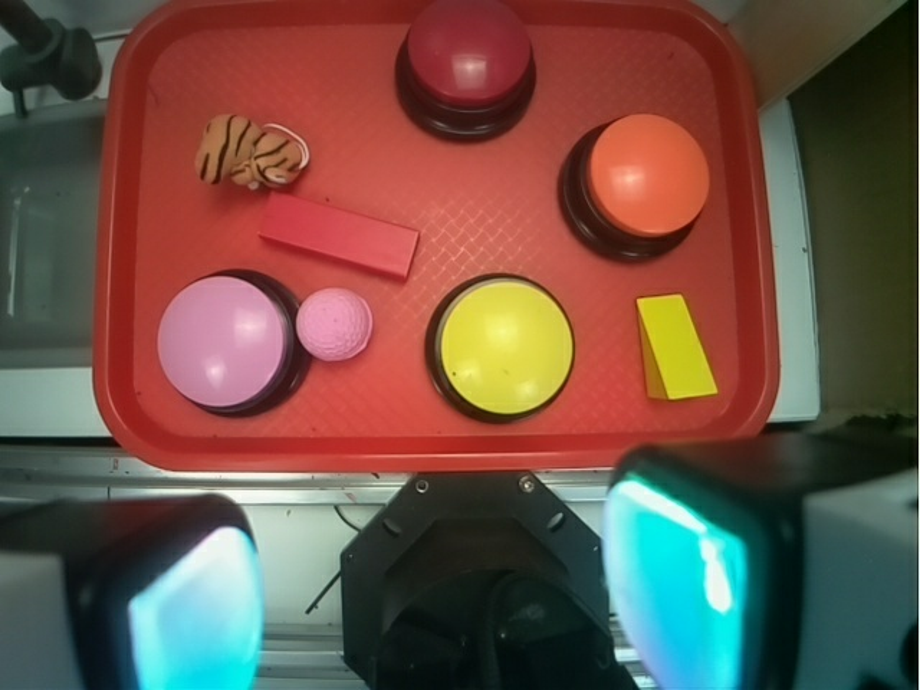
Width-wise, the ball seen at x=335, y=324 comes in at 4.0 cm.
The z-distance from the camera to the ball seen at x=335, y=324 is 24.4 cm.
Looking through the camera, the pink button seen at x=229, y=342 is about 24.5 cm away.
